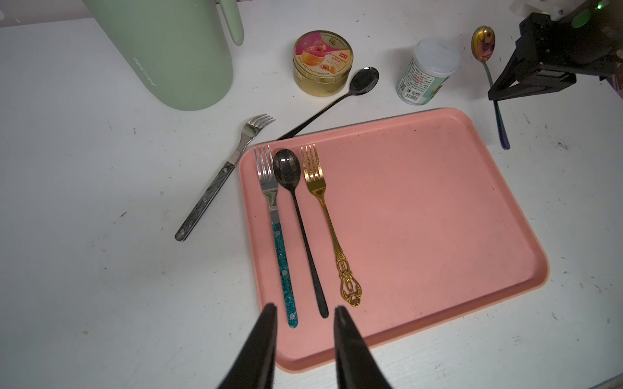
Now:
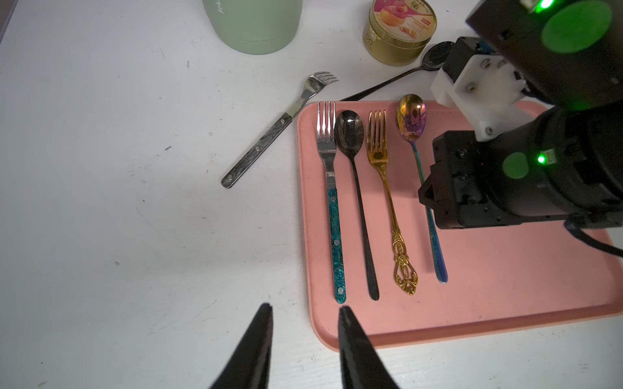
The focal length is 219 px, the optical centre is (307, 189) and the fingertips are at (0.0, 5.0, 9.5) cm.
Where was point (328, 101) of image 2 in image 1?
[263, 145]
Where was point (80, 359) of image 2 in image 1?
out of view
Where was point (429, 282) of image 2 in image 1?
[372, 291]
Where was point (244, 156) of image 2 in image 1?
[193, 209]
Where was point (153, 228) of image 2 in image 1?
[117, 291]
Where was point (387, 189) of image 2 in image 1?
[327, 213]
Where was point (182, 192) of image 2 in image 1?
[141, 253]
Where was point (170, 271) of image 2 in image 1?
[136, 329]
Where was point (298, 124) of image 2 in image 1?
[240, 169]
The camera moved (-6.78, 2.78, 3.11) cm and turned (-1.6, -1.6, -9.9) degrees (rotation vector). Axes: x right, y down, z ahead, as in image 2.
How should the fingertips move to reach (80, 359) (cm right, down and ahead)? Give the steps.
Same point in image 1: out of view, so can't triangulate
Depth ≈ 19.9 cm
Right of the camera ≈ -20.7 cm
Down from the camera ≈ 14.5 cm
From the fingertips = (right, down, depth) − fingertips = (-20.7, 14.5, 19.9) − (0.0, 5.0, 9.5) = (-20.7, 9.5, 10.4) cm
Between the fingers? no
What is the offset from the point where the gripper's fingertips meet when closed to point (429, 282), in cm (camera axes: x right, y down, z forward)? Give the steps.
Same point in image 1: (372, 291)
Lens distortion: small
Corrected for the turn = (372, 291) rotated by (1.6, 1.6, 9.9) degrees = (360, 294)
Disparity in x = 360 − 429 = -69 px
Pixels from centre = 360 − 307 = 53 px
Depth = (focal length × move right − pixels from centre × move ahead) ÷ disparity = (219 × (-6.78) − 53 × 3.11) ÷ (-69) = (-1484.82 − 164.83) ÷ (-69) = -1649.65 ÷ (-69) = 23.9 cm
Right of the camera ≈ 13.4 cm
Down from the camera ≈ 9.4 cm
From the fingertips = (right, down, depth) − fingertips = (13.4, 9.4, 23.9) − (0.0, 5.0, 9.5) = (13.4, 4.4, 14.4) cm
Between the fingers? no
